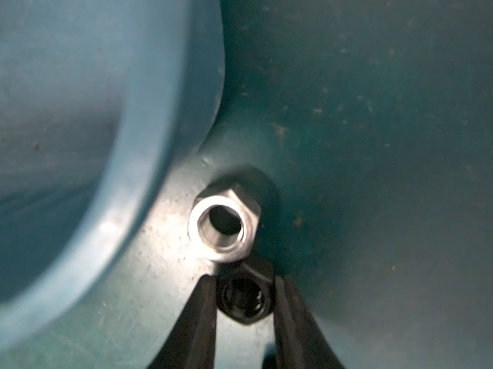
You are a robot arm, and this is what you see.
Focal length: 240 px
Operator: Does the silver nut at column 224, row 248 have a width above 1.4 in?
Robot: nope
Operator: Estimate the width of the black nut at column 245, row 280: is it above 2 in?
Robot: nope
